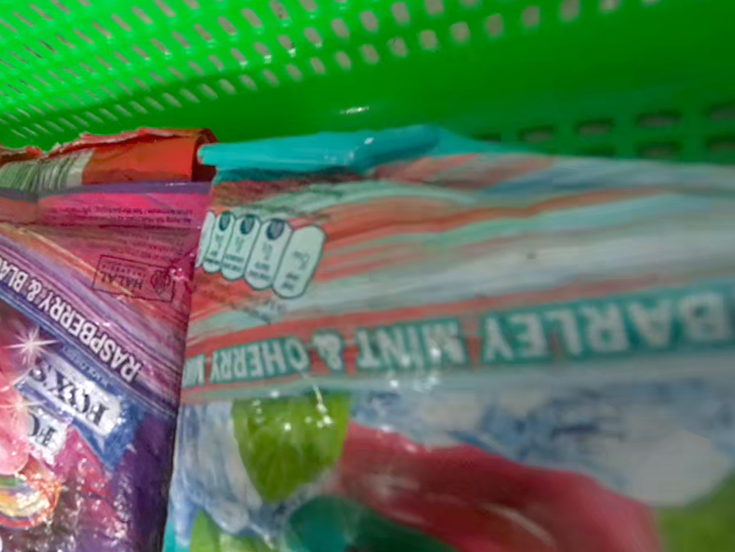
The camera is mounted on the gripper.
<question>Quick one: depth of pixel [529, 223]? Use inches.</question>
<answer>3.4</answer>
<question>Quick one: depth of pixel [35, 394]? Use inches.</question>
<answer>4.7</answer>
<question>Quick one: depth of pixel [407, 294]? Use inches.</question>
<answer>3.5</answer>
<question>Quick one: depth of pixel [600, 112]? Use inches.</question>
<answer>6.1</answer>
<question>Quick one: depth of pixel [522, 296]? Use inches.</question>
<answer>3.3</answer>
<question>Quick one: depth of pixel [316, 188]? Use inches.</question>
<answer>3.9</answer>
